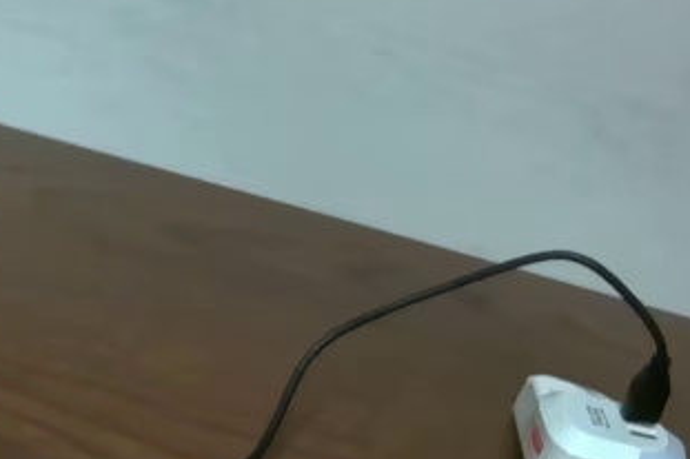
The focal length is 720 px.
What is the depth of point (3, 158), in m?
0.565
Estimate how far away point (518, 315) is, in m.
0.533
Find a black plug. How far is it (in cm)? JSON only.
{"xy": [648, 391], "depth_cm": 33.7}
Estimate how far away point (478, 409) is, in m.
0.421
